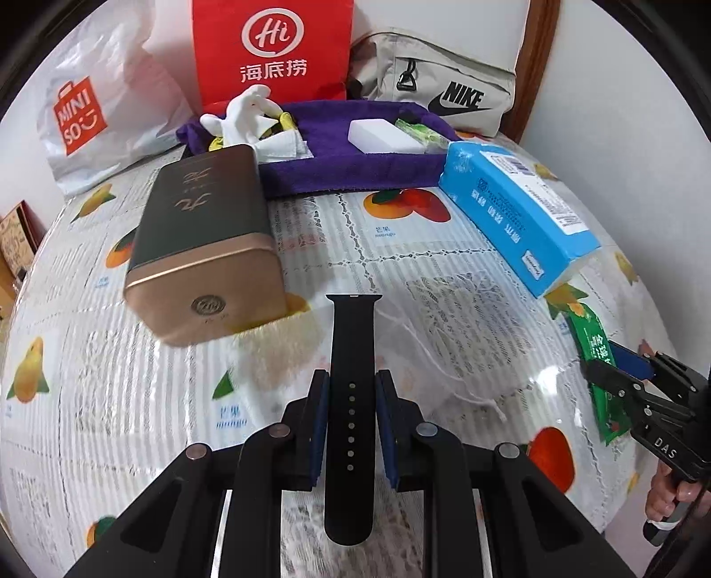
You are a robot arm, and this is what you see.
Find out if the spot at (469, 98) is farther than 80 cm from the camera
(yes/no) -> no
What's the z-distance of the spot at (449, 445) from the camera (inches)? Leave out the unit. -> 2.7
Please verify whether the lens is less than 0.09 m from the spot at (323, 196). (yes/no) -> no
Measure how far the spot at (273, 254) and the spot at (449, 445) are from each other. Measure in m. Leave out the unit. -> 0.101
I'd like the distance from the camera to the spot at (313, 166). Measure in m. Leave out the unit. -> 0.203
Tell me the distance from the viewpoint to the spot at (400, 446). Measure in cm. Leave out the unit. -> 7.3
